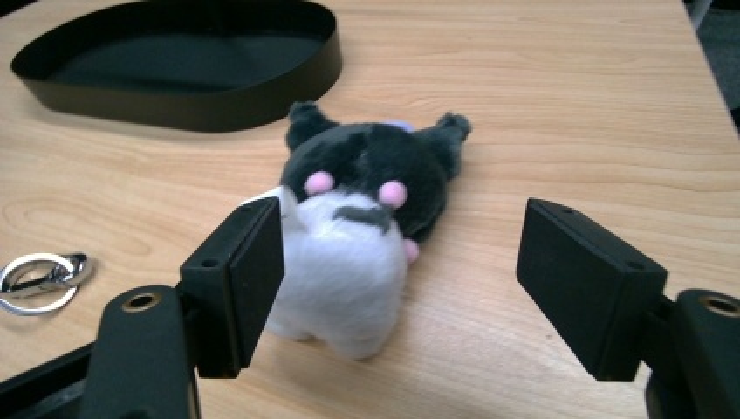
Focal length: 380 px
Need the farther of the spot at pixel <515, 226> and the spot at pixel <625, 20> from the camera. Reply in plain English. Answer: Depth comparison of the spot at pixel <515, 226> and the spot at pixel <625, 20>: the farther is the spot at pixel <625, 20>.
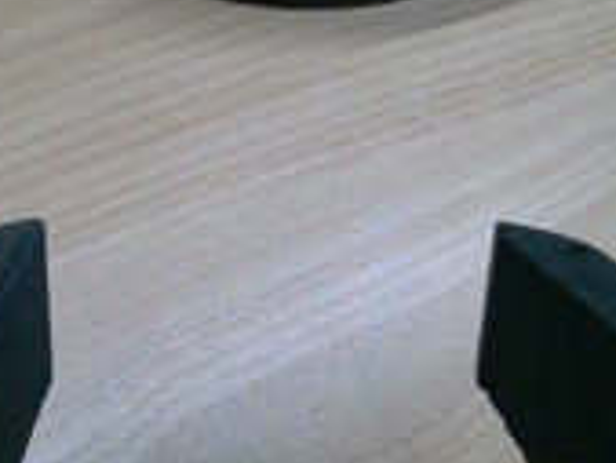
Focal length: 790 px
Need the farther of the spot at pixel <74, 133> and the spot at pixel <184, 391> from the camera. Reply in plain English. Answer: Depth comparison of the spot at pixel <74, 133> and the spot at pixel <184, 391>: the farther is the spot at pixel <74, 133>.
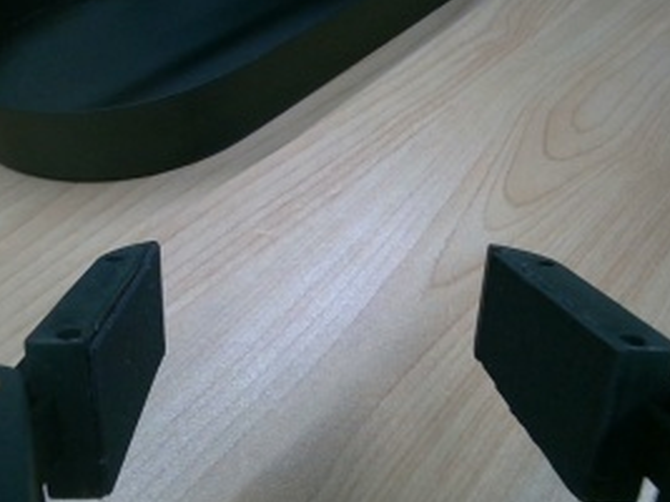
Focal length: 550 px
Need the farther of the spot at pixel <450, 294> and the spot at pixel <653, 48> from the camera. Reply in plain English. Answer: Depth comparison of the spot at pixel <450, 294> and the spot at pixel <653, 48>: the farther is the spot at pixel <653, 48>.
